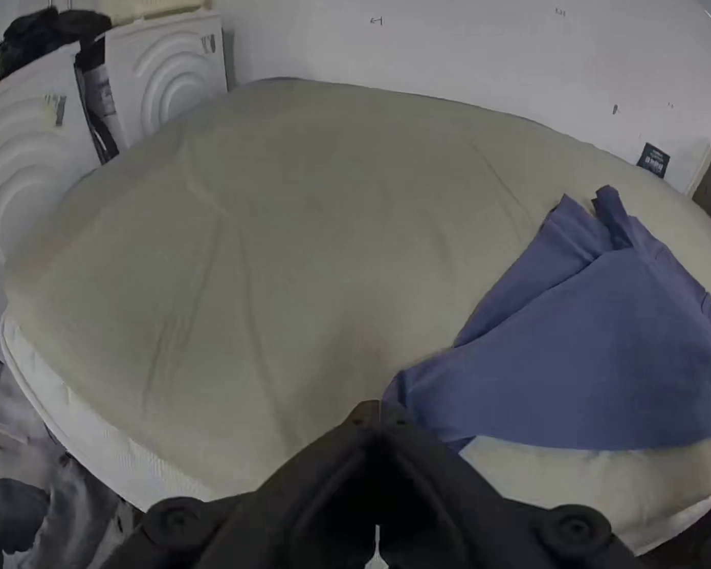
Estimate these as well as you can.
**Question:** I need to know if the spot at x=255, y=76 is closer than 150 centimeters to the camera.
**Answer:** yes

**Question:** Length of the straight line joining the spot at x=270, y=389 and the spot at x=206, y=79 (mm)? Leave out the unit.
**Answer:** 1157

